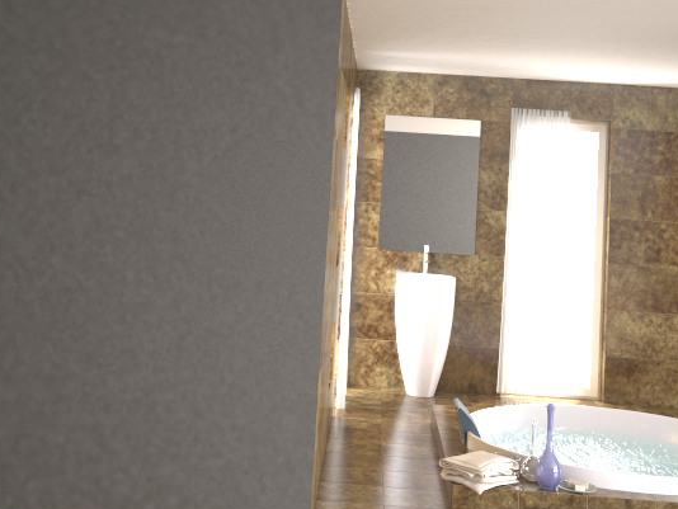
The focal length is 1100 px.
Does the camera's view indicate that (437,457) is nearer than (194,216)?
No

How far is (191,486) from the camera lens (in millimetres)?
5180

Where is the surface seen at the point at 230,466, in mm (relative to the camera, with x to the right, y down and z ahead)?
(-487, 927, 5168)

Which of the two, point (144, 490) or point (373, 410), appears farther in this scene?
point (373, 410)

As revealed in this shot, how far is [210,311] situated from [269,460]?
71 cm

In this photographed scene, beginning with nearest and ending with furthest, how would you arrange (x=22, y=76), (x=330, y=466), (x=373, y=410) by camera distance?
(x=22, y=76) < (x=330, y=466) < (x=373, y=410)

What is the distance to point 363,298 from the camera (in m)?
8.94

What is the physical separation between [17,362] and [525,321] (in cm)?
472

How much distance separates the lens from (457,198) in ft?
29.0

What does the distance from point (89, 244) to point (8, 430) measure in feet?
2.97

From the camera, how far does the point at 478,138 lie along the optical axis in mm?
8819

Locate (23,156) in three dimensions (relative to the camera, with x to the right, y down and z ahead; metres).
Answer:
(-1.47, -0.45, 5.11)

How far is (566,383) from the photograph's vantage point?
9857 millimetres

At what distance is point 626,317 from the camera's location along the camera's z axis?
29.1 feet

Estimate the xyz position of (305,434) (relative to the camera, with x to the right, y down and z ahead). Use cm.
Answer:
(-15, 79, 515)

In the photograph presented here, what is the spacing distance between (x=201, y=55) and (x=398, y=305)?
3958 millimetres

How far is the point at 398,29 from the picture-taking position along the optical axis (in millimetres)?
6410

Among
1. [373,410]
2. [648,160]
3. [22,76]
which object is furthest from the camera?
[648,160]

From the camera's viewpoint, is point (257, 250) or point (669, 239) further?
point (669, 239)

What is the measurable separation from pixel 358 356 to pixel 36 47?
4.55 metres

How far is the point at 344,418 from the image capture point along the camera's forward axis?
25.4ft

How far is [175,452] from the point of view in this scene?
5170 millimetres

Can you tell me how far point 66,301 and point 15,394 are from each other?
470 millimetres
